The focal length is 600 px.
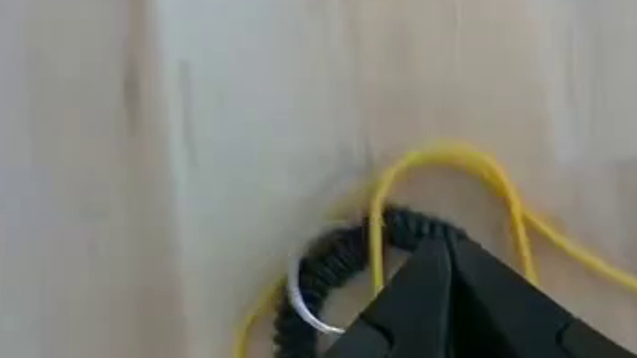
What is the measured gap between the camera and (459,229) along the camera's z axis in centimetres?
15.6

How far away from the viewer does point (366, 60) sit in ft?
0.538

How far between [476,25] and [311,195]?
6.5 centimetres

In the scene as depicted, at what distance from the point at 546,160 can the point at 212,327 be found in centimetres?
9.9

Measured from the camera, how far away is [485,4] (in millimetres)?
162

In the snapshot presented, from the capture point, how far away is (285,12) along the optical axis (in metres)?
0.166

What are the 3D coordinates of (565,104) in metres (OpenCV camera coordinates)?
(0.068, -0.021, 0.159)

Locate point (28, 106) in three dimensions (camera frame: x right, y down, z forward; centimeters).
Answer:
(-7.5, -1.9, 17.0)

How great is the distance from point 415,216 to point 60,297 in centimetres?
9.4

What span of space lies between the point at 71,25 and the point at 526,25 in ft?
0.401

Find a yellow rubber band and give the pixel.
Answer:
(454,177)

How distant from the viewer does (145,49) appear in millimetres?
168

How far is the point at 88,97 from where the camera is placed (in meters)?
0.169

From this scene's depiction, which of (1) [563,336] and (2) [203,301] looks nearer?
(1) [563,336]

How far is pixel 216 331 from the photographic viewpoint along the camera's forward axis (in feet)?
0.534

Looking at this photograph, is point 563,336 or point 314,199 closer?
point 563,336

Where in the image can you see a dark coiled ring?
(342, 256)

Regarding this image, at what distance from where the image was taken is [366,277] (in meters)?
0.158
